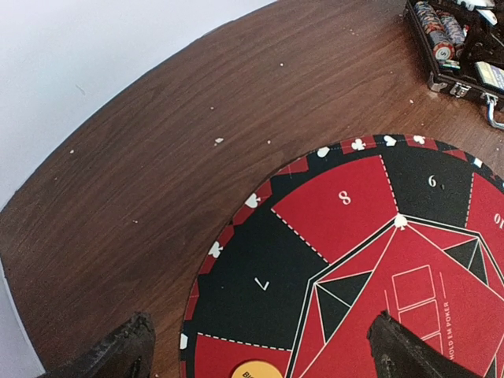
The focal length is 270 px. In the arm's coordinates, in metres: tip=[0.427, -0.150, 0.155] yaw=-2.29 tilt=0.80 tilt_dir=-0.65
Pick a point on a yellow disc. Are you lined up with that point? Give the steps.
Yellow disc: pixel (253, 369)
Spot straight below the gripper: (273, 309)
Gap right in the image ≈ -0.018 m
Gap up in the image ≈ -0.058 m
Image right, in the arm's axes = (cos(yaw), sin(yaw)) = (cos(-2.29), sin(-2.29)) = (-0.659, -0.752)
Image up, in the arm's axes = (-sin(yaw), cos(yaw)) = (0.752, -0.659)
Move = gap right × image right + gap up × image up = -0.018 × (-0.659, -0.752) + (-0.058) × (0.752, -0.659) = (-0.032, 0.052) m
Goal = tip + move = (0.427, -0.150) + (-0.032, 0.052) = (0.395, -0.098) m
Distance to move = √((-0.032)² + 0.052²) = 0.061 m
Lined up (within 0.02 m)? 0.061 ≥ 0.02, so no
